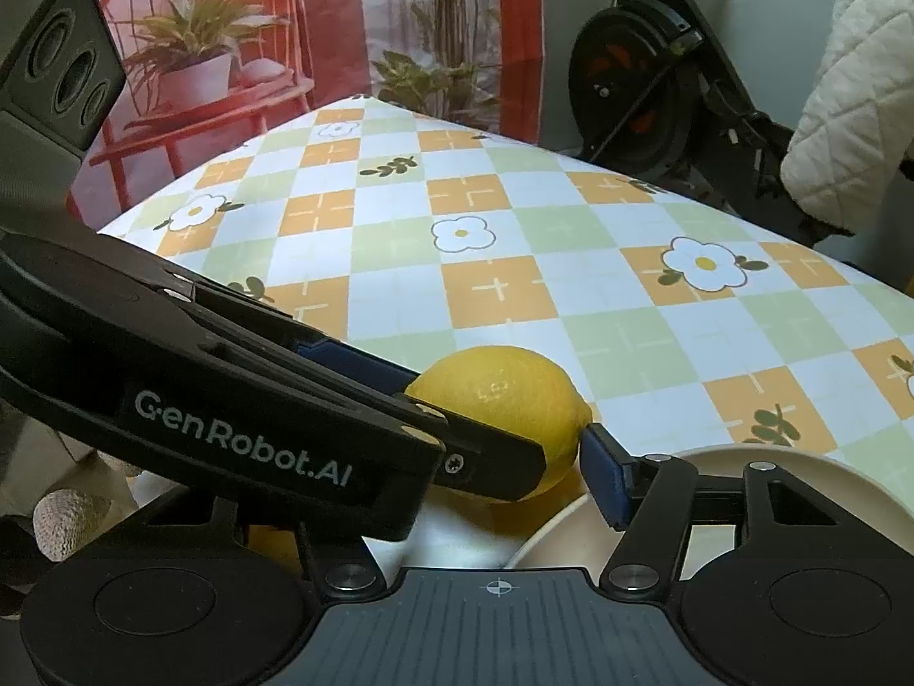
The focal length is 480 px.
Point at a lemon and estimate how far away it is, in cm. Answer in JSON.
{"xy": [513, 389], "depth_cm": 13.9}
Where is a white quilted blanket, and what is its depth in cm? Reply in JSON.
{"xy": [871, 72], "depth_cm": 39.7}
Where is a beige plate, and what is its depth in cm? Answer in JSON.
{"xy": [578, 538], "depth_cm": 14.5}
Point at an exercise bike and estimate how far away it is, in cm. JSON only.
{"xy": [660, 98], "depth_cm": 97.6}
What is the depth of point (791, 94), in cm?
91.0
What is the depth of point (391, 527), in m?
0.078
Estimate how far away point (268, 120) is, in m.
0.780
